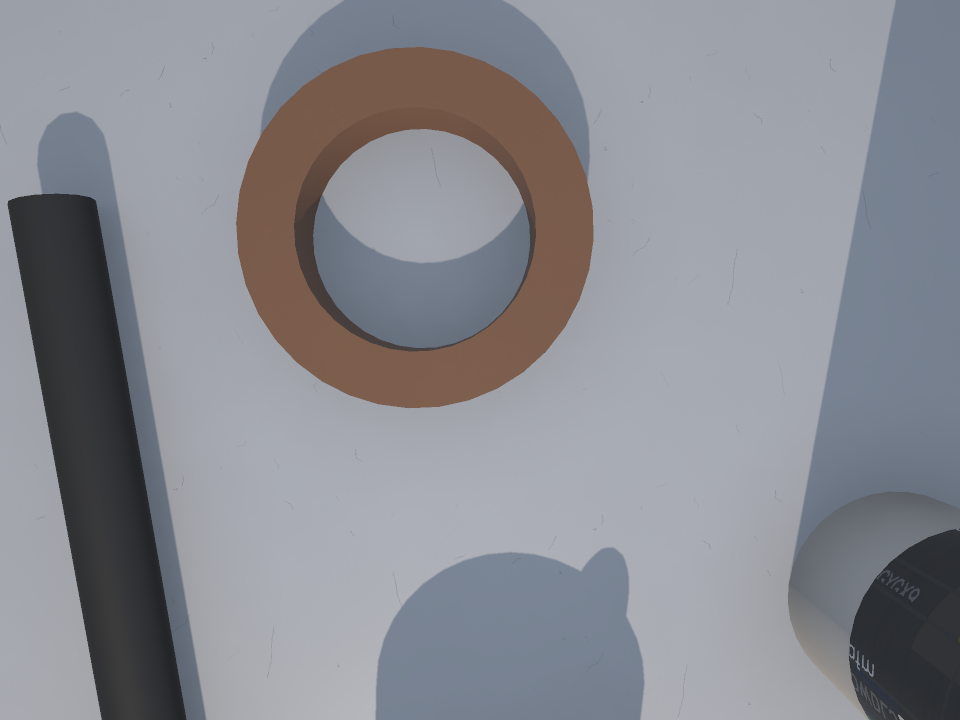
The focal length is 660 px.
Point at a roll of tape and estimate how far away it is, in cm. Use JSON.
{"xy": [366, 116], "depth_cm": 20.6}
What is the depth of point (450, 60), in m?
0.205
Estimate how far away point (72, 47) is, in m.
0.228
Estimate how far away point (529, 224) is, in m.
0.231
